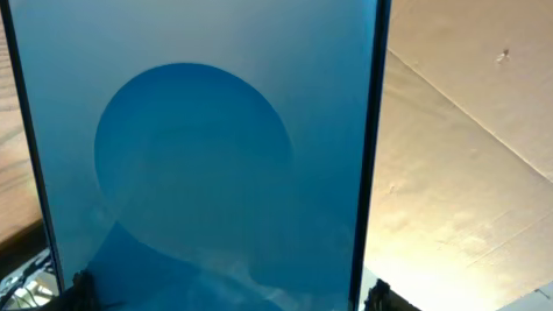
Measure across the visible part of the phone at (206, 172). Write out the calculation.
True size: about 7.5 cm
Edges: (35, 172), (371, 172)
Size in pixels = 371 - 35 = 336 px
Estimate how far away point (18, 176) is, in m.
0.323
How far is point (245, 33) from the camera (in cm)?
7.2
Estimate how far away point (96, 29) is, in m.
0.075
